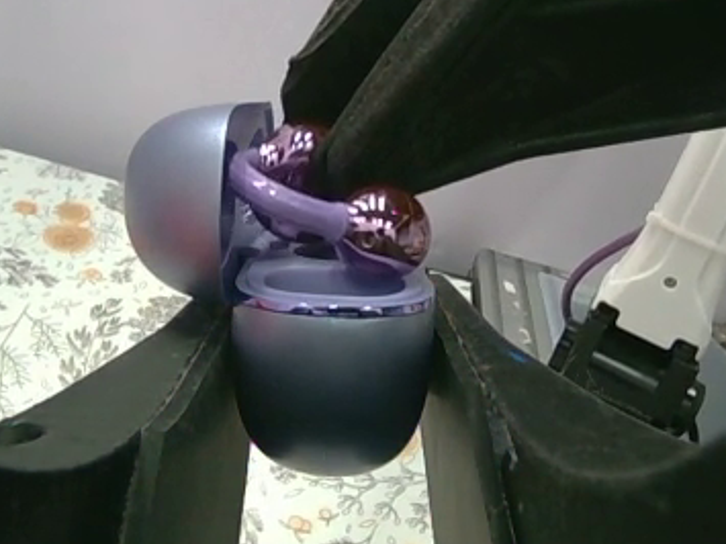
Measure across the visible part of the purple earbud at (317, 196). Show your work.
Physical span ≈ 2.8 cm
Edge pixels: (254, 150), (416, 267)
Span in pixels = √((416 - 254)² + (267 - 150)²) = 200 px
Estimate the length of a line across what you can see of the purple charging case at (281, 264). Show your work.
Physical span ≈ 5.2 cm
Edge pixels: (187, 111), (398, 452)
Span in pixels = √((398 - 187)² + (452 - 111)²) = 401 px
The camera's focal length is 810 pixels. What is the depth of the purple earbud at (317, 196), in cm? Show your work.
Depth = focal length × physical span / span in pixels = 810 × 2.8 / 200 = 11.3 cm
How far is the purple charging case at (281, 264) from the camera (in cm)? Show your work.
Depth = focal length × physical span / span in pixels = 810 × 5.2 / 401 = 10.5 cm
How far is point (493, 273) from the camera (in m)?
0.78
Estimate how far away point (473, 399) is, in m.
0.09
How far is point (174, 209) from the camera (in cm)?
9.9
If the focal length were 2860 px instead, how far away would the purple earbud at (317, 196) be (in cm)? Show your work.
Depth = focal length × physical span / span in pixels = 2860 × 2.8 / 200 = 40.0 cm
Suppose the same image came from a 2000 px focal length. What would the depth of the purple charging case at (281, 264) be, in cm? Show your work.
Depth = focal length × physical span / span in pixels = 2000 × 5.2 / 401 = 25.9 cm
